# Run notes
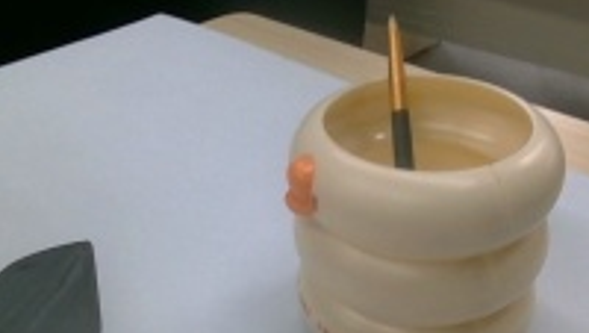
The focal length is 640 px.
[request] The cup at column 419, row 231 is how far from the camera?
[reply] 20.7cm
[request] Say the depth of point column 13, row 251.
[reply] 34.6cm
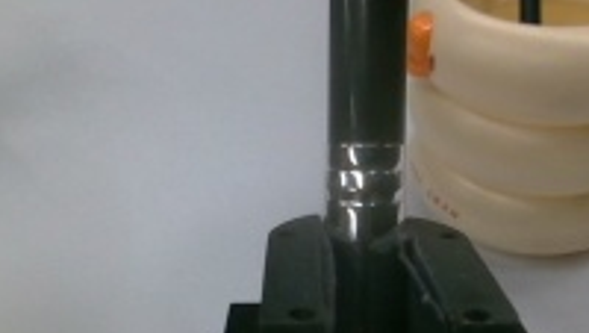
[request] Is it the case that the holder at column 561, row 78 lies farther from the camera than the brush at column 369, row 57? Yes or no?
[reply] yes
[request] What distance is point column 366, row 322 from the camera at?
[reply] 8.6cm
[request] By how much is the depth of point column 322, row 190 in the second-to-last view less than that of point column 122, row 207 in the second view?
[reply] 9.0cm
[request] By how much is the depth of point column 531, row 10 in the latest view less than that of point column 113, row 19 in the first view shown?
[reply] 108.1cm
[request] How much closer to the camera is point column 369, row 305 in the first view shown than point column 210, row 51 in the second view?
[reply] 17.8cm
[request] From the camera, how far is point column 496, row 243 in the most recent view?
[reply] 24.6cm
